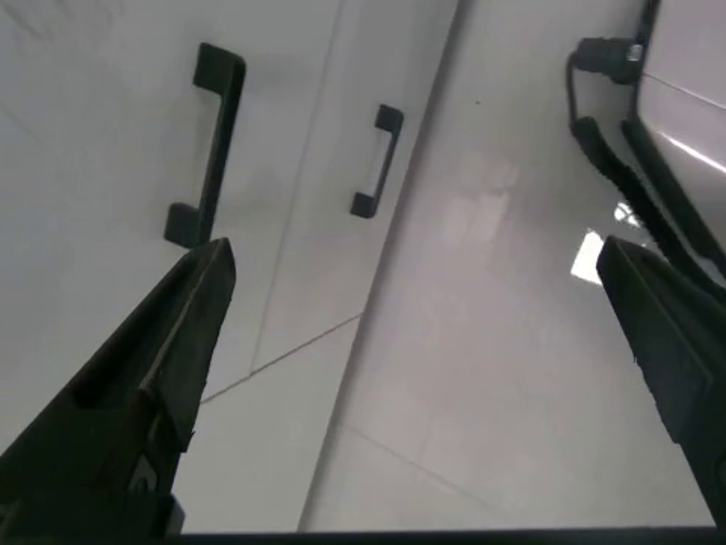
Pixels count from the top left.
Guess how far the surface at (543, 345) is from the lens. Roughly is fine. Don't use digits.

Six hundred six millimetres

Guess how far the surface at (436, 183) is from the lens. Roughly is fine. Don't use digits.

Six hundred thirty-six millimetres

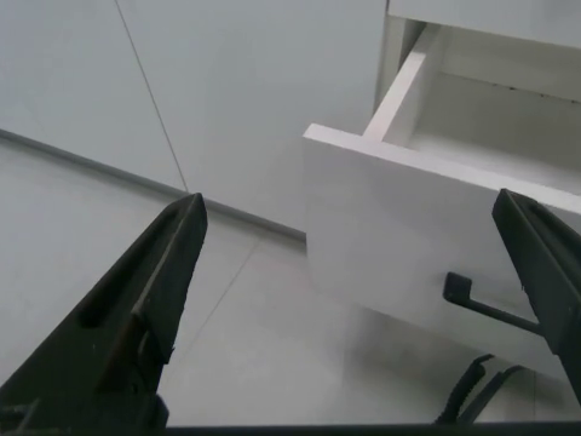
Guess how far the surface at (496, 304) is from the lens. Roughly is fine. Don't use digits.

Three hundred fifteen millimetres

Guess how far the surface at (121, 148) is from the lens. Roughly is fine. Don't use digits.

Eight hundred twenty-eight millimetres

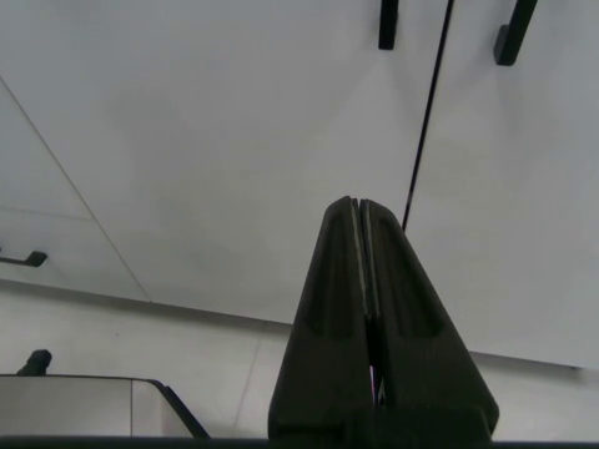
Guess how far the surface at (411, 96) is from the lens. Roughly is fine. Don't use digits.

Three hundred millimetres

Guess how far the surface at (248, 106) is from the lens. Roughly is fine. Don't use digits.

Three hundred thirty-eight millimetres

